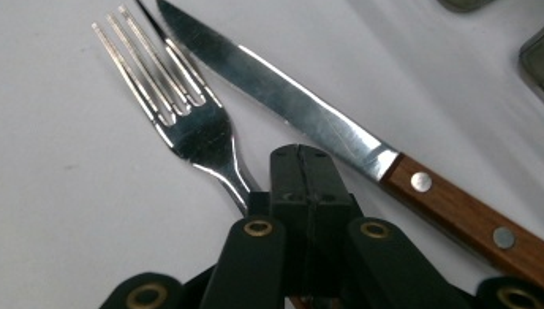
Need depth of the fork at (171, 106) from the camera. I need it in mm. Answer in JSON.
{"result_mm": 124}
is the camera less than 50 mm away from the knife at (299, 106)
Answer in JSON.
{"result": false}
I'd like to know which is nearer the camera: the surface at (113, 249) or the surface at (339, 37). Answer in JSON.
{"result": "surface at (113, 249)"}
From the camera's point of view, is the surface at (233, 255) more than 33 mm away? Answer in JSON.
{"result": true}
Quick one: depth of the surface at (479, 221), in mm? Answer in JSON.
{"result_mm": 101}
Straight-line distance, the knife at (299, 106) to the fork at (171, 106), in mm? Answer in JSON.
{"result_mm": 47}
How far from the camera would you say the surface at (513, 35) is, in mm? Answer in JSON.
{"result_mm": 129}
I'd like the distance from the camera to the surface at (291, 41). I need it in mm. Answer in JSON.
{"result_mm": 132}
